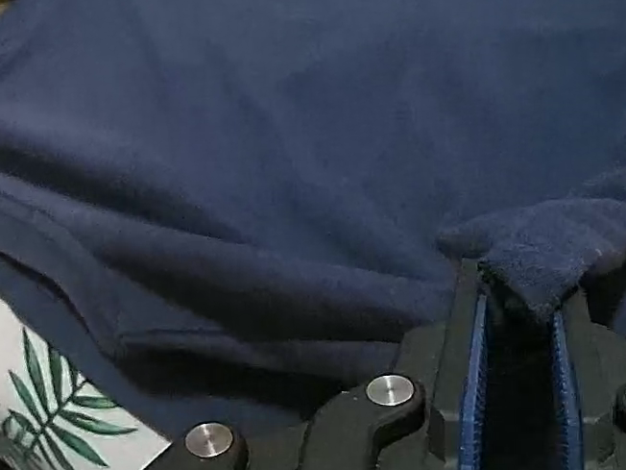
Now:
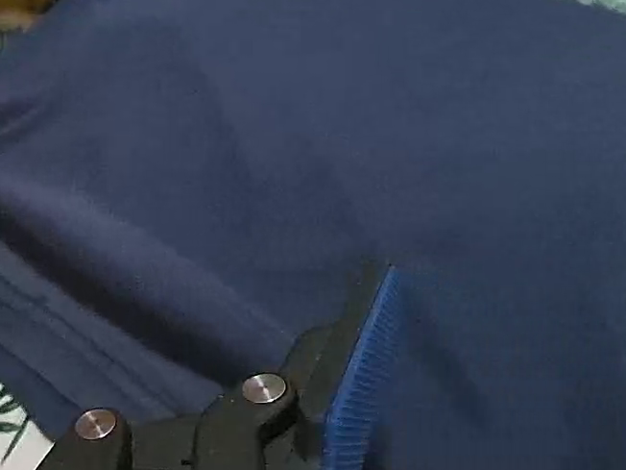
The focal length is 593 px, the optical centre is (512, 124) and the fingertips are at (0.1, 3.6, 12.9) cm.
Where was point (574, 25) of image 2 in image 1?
out of view
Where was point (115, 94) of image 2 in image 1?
[72, 38]
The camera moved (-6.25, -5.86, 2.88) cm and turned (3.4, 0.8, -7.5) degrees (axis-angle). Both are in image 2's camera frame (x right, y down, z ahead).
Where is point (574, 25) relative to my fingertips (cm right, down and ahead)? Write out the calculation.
Same point in image 1: out of view, so can't triangulate
Estimated depth ≈ 32.0 cm
Right of the camera = (x - centre x) * depth / focal length = (574 - 512) * 32.0 / 593 = 3.3 cm
Down from the camera = (y - centre y) * depth / focal length = (25 - 124) * 32.0 / 593 = -5.3 cm
From the fingertips = (right, down, depth) - fingertips = (3.3, -5.3, 32.0) - (0.1, 3.6, 12.9) = (3.2, -8.9, 19.1) cm
Is that point where the fingertips would close? no
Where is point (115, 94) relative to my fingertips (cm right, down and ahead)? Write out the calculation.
Same point in image 1: (72, 38)
Lens distortion: too large to triangulate
Estimated depth ≈ 27.3 cm
Right of the camera ≈ -21.9 cm
Down from the camera ≈ -1.7 cm
From the fingertips = (right, down, depth) - fingertips = (-21.9, -1.7, 27.3) - (0.1, 3.6, 12.9) = (-22.0, -5.3, 14.4) cm
Is that point where the fingertips would close? no
